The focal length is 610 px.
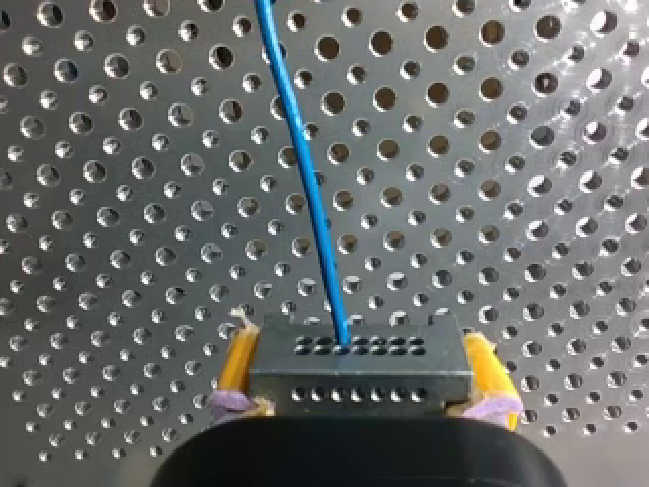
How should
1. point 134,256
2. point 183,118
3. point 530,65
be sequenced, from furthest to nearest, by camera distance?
point 134,256
point 183,118
point 530,65

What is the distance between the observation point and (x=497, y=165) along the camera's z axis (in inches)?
9.49

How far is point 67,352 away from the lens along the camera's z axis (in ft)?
0.966

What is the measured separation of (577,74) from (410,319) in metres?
0.123

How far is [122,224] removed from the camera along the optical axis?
0.264 metres

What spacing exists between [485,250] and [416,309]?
0.134 ft

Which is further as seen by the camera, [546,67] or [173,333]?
[173,333]

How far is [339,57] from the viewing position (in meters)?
0.228

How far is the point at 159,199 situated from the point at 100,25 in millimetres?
69

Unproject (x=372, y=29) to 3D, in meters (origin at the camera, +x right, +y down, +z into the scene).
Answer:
(0.017, -0.077, 0.223)

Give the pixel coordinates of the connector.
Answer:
[359, 356]

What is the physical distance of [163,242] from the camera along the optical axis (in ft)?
0.875

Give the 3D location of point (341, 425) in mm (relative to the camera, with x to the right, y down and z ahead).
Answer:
(2, 23, 78)

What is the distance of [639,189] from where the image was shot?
24.1cm

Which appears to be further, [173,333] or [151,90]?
[173,333]

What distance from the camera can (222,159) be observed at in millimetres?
249

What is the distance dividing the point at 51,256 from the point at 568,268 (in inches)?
8.82

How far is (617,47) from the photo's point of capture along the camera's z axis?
0.219m
